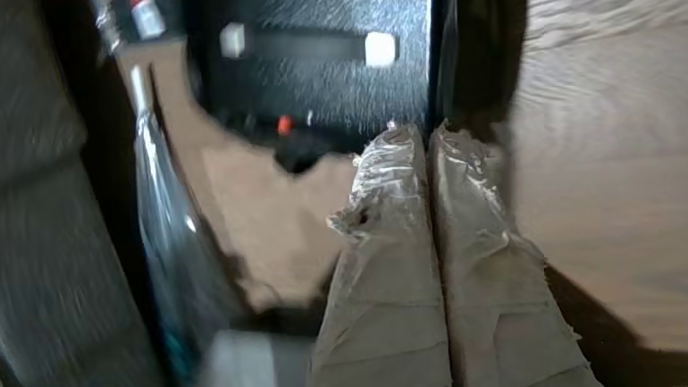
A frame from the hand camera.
Looking through the camera, the bag at (466, 37) is about 19.6 inches away.
The surface at (82, 38) appears at a camera distance of 36.2 inches.
In camera coordinates, the surface at (530, 98) has a depth of 24.5 inches.
Taking depth into account, the bag at (466, 37) and the surface at (69, 290) are 26.0 inches apart.
Comparing the surface at (213, 239) and the surface at (658, 186), the smaller distance from the camera belongs to the surface at (658, 186).
The surface at (69, 290) lies at roughly 33.1 inches from the camera.
